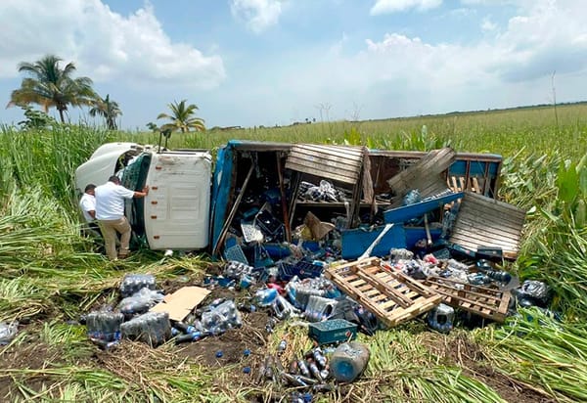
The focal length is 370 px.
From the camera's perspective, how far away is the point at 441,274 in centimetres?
534

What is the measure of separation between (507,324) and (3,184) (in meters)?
8.33

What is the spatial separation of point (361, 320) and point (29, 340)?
145 inches

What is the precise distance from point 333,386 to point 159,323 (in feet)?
6.52

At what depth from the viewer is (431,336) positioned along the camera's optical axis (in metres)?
3.98

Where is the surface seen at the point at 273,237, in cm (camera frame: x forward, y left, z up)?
(646, 35, -63)

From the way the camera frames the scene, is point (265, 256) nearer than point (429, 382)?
No

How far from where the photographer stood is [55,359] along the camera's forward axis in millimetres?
3543

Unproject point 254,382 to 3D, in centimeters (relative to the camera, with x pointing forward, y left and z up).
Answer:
(332, 35, -164)

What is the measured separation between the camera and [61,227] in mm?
6176

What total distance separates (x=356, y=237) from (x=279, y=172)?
1.72 meters

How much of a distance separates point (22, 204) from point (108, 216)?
1678 mm

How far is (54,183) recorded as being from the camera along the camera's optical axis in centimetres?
756

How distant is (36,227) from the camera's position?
5793mm

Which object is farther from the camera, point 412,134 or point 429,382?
point 412,134

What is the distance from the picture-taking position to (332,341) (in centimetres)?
386

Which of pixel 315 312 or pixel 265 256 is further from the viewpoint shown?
pixel 265 256

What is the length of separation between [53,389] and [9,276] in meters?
2.66

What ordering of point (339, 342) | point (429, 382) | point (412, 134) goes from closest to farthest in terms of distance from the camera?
1. point (429, 382)
2. point (339, 342)
3. point (412, 134)

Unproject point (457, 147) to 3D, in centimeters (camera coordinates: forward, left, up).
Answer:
(905, -404, 134)

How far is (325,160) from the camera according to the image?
600cm

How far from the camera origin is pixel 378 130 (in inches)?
454

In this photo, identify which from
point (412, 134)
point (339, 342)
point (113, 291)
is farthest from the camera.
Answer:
point (412, 134)
